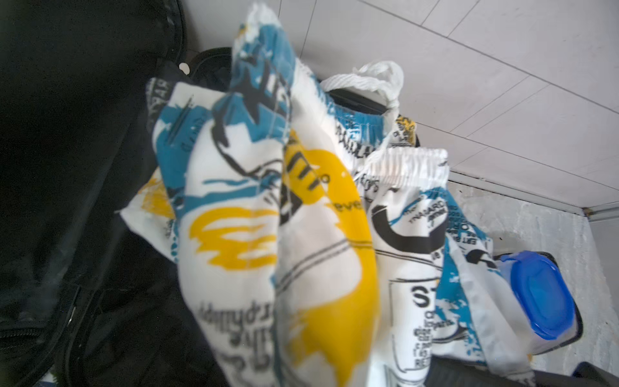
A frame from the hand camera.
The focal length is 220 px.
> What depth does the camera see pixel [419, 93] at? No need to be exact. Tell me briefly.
I'd say 0.35 metres.
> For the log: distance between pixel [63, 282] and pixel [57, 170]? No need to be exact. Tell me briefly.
approx 0.08 metres
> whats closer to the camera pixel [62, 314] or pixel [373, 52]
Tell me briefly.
I'd say pixel [62, 314].
